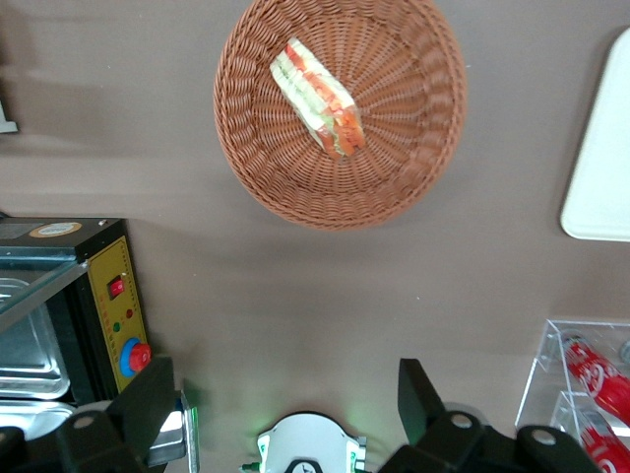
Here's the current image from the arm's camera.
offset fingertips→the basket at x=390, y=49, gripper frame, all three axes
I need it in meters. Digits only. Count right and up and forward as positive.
0.102, 0.231, 0.337
